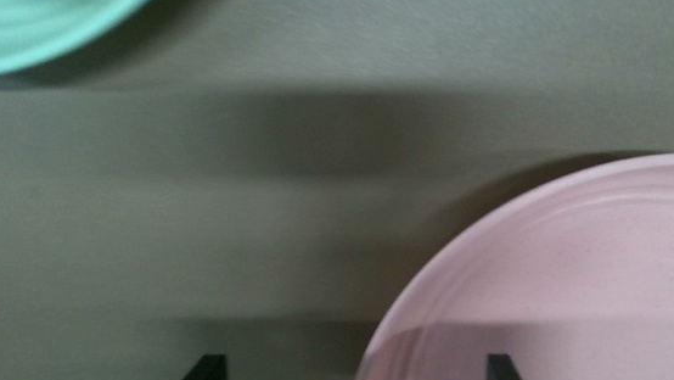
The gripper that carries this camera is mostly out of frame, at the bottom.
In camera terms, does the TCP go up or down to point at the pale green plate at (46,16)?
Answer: up
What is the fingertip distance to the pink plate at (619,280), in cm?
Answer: 9.5 cm
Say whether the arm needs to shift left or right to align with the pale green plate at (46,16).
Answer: left
